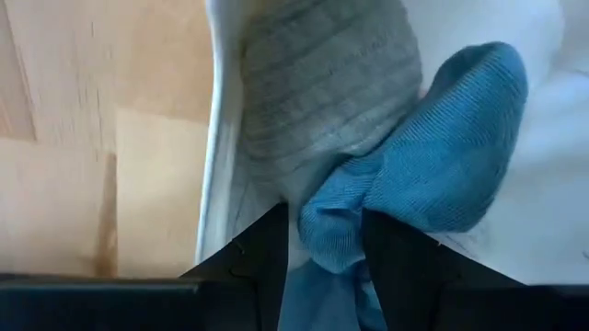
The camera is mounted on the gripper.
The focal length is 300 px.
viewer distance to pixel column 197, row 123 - 5 inches
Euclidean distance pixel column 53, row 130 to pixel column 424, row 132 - 6 inches
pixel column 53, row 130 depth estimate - 5 inches
